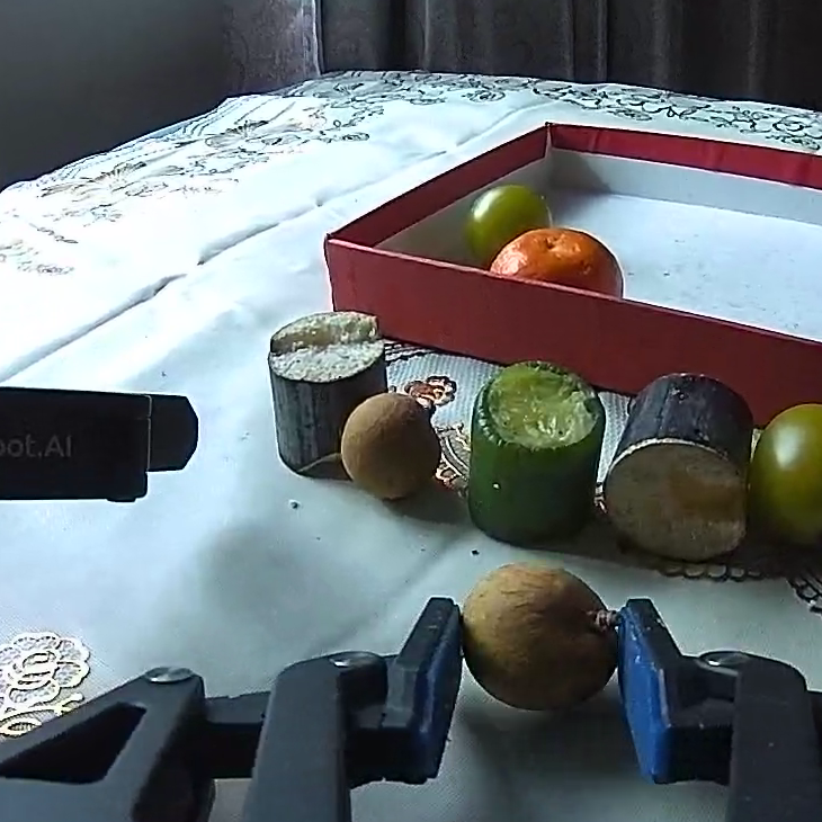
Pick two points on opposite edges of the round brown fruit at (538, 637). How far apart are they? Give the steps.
True size ≈ 2.5 cm
Edge pixels: (532, 561), (545, 712)
Size in pixels = √((545 − 532)² + (712 − 561)²) = 152 px
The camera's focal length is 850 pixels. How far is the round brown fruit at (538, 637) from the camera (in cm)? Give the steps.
Distance = focal length × true size ÷ size in pixels = 850 × 2.5 ÷ 152 = 14.0 cm
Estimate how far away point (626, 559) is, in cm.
20.0
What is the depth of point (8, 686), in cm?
15.0
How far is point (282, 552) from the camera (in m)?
0.20
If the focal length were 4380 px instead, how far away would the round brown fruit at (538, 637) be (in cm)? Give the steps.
Distance = focal length × true size ÷ size in pixels = 4380 × 2.5 ÷ 152 = 72.0 cm
